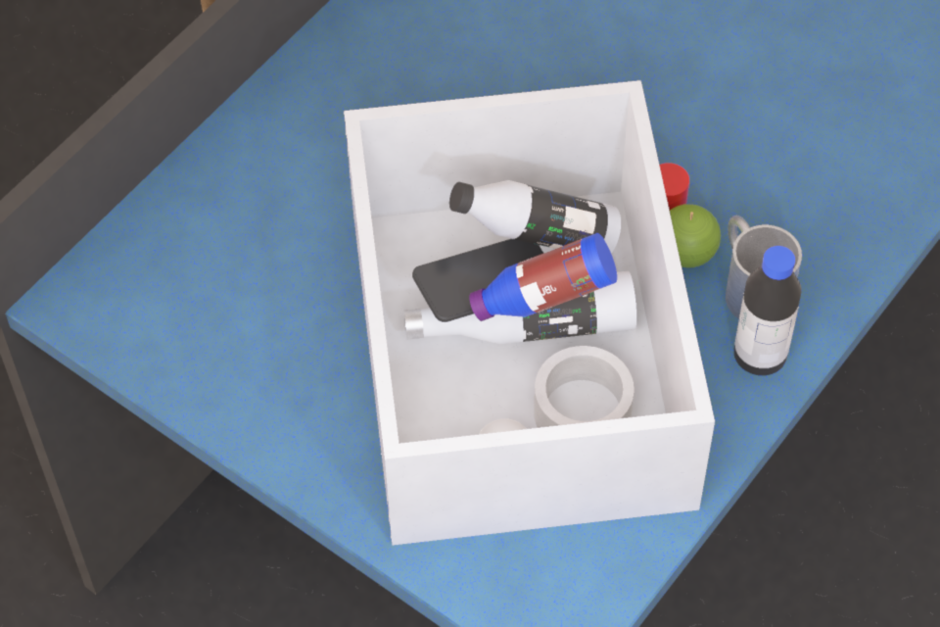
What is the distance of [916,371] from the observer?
2.918 meters

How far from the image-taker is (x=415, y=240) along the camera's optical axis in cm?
224.2

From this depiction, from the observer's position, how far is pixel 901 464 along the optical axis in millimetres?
2838

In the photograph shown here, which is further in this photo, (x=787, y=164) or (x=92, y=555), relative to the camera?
(x=92, y=555)

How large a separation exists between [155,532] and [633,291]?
3.044 ft

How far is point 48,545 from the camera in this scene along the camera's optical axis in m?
2.783

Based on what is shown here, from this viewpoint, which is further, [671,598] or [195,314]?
[671,598]

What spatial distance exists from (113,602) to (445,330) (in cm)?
81.9

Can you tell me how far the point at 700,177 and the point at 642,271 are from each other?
0.168 metres

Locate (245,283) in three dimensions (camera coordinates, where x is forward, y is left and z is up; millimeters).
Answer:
(2217, 234, 31)

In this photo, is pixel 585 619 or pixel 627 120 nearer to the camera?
pixel 585 619

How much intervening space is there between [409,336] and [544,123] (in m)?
0.256

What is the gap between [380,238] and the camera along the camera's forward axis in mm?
2244

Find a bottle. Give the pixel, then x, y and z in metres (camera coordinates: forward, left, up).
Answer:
[536, 214], at (2.105, -0.065, 0.098)

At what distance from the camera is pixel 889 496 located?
9.228 ft

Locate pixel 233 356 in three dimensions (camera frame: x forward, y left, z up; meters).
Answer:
(2.169, 0.241, -0.043)

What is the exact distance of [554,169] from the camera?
2227 millimetres

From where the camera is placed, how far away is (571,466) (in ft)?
6.442
